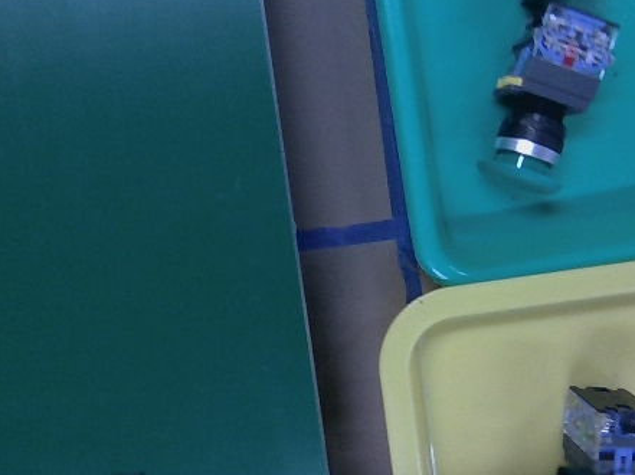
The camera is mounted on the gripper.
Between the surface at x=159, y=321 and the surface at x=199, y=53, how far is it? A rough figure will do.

0.10 m

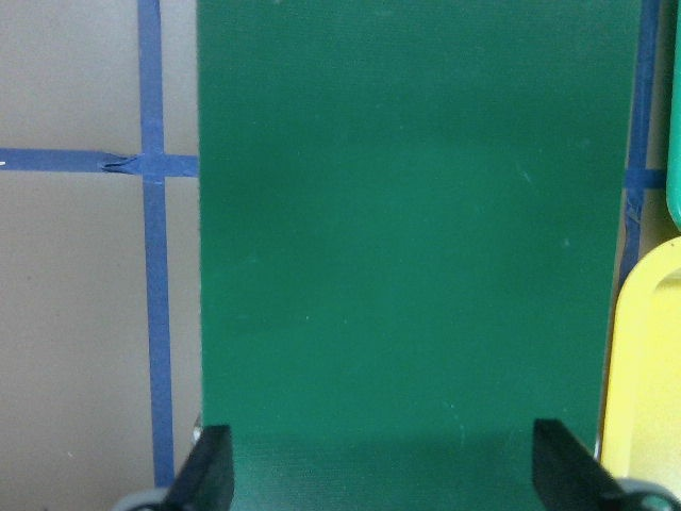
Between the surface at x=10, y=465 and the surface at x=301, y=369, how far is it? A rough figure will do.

0.17 m

